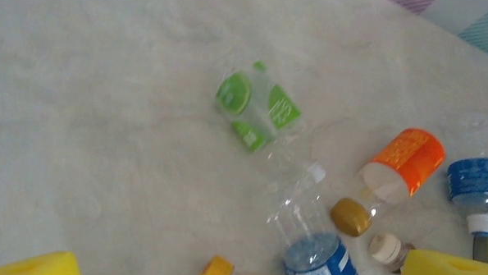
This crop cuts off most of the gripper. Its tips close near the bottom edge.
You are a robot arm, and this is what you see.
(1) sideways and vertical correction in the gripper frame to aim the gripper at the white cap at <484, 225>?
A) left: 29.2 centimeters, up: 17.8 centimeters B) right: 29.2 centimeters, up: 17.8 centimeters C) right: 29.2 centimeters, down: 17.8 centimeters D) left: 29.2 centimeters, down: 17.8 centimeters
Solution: C)
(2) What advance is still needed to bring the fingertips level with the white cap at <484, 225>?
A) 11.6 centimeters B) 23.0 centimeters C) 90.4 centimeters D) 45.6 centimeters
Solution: B)
